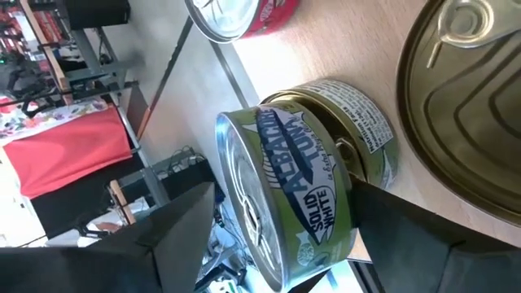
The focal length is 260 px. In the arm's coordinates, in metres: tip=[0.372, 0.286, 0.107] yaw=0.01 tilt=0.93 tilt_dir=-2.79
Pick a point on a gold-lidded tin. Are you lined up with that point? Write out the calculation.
Gold-lidded tin: at (464, 106)
Going straight down, the gripper lands at: (286, 195)
Offset right in the image ~ 0.036 m
Offset up in the image ~ 0.044 m
Image right, in the arm's axes = (cos(yaw), sin(yaw)) = (cos(0.01), sin(0.01)) = (1.000, 0.010)
Image up, in the arm's axes = (-sin(yaw), cos(yaw)) = (-0.010, 1.000)
Move = offset right * image right + offset up * image up = 0.036 * (1.000, 0.010) + 0.044 * (-0.010, 1.000) = (0.036, 0.044) m
Goal = tip + move = (0.372, 0.286) + (0.036, 0.044) = (0.408, 0.330) m
Length of the move = sqrt(0.036**2 + 0.044**2) = 0.057 m
Lined up (within 0.02 m)? 0.057 >= 0.02, so no
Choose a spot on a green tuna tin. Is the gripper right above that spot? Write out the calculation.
Green tuna tin: at (280, 207)
Going straight down, the gripper lands at: (286, 195)
Offset right in the image ~ 0.010 m, after correcting for the viewing angle (in raw pixels, the point is left of the landing spot)
Offset up in the image ~ 0.010 m, after correcting for the viewing angle (in raw pixels, the point is below the landing spot)
Image right, in the arm's axes = (cos(yaw), sin(yaw)) = (cos(0.01), sin(0.01)) = (1.000, 0.010)
Image up, in the arm's axes = (-sin(yaw), cos(yaw)) = (-0.010, 1.000)
Move = offset right * image right + offset up * image up = 0.010 * (1.000, 0.010) + 0.010 * (-0.010, 1.000) = (0.010, 0.010) m
Goal = tip + move = (0.372, 0.286) + (0.010, 0.010) = (0.382, 0.296) m
Length of the move = sqrt(0.010**2 + 0.010**2) = 0.014 m
Lined up (within 0.02 m)? 0.014 < 0.02, so yes
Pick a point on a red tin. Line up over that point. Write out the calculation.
Red tin: at (253, 12)
Going straight down, the gripper lands at: (286, 195)
Offset right in the image ~ -0.065 m
Offset up in the image ~ 0.058 m
Image right, in the arm's axes = (cos(yaw), sin(yaw)) = (cos(0.01), sin(0.01)) = (1.000, 0.010)
Image up, in the arm's axes = (-sin(yaw), cos(yaw)) = (-0.010, 1.000)
Move = offset right * image right + offset up * image up = -0.065 * (1.000, 0.010) + 0.058 * (-0.010, 1.000) = (-0.066, 0.057) m
Goal = tip + move = (0.372, 0.286) + (-0.066, 0.057) = (0.306, 0.343) m
Length of the move = sqrt((-0.066)**2 + 0.057**2) = 0.087 m
Already lined up (within 0.02 m)? 0.087 >= 0.02, so no
